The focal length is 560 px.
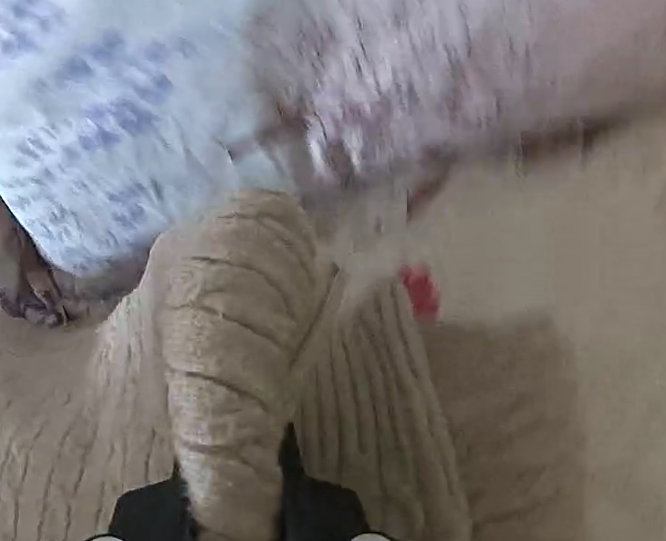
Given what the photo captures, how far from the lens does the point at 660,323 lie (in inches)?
6.56

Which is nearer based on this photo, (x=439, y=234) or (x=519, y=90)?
(x=519, y=90)

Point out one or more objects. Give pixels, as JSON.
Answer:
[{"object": "sweater", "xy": [239, 365]}]

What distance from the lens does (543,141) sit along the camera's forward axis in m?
0.235

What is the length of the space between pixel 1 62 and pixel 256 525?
0.699ft

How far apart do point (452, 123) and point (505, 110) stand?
0.023m

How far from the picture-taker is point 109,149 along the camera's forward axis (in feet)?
0.725

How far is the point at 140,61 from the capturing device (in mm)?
192

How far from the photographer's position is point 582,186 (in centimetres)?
21.3

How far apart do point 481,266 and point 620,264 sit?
0.055 meters

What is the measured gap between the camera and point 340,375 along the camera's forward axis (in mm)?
172

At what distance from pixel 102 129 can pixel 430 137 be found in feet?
0.442

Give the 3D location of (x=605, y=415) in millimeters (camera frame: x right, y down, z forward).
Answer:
(87, 43, 158)

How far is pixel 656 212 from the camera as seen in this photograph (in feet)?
0.626

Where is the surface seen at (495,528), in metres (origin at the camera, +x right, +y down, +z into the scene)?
(0.048, 0.070, 0.141)

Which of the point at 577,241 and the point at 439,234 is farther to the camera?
the point at 439,234

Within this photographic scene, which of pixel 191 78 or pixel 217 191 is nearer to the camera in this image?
pixel 191 78

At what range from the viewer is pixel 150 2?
0.576ft
